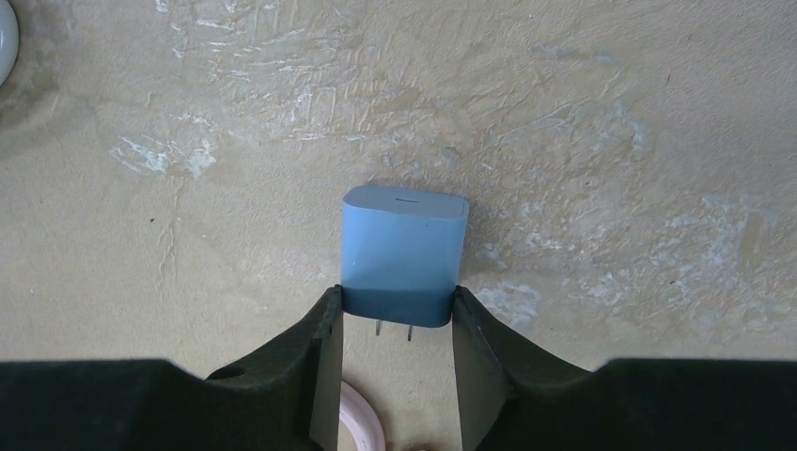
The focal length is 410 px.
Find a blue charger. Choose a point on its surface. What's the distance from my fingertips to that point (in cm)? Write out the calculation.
Where the fingertips would meet: pixel (400, 303), depth ~ 14.8 cm
Blue charger: pixel (405, 225), depth ~ 12.9 cm
Forward = object depth - fingertip depth = 12.9 - 14.8 = -1.9 cm
Right of the fingertips ~ 0.2 cm
Down from the fingertips ~ -2.8 cm
Straight-line distance = sqrt(forward**2 + right**2 + down**2) = sqrt((-1.9)**2 + 0.2**2 + (-2.8)**2) = 3.4 cm
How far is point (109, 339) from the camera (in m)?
0.201
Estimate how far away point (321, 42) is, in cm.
14.0
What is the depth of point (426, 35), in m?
0.135
